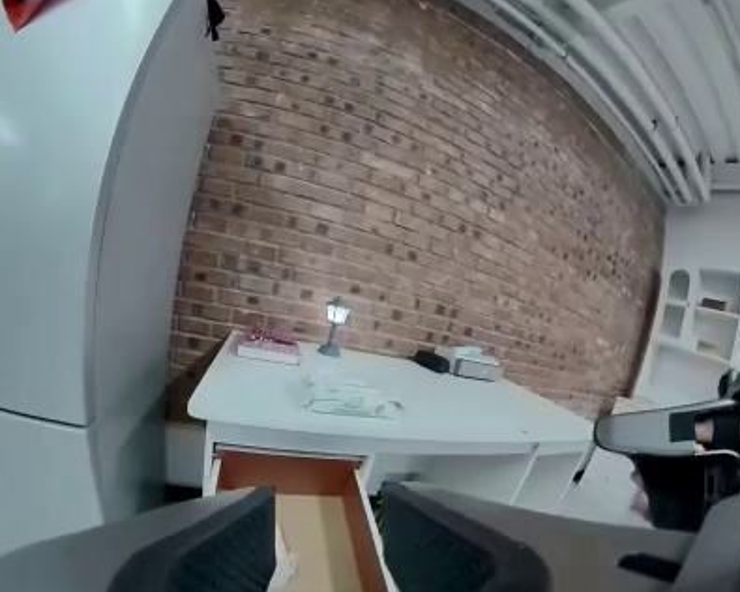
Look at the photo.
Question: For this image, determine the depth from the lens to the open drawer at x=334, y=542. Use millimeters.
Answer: 415

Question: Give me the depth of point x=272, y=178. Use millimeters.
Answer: 900

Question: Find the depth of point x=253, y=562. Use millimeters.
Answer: 59

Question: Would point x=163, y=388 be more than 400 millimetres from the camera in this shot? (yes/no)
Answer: Yes

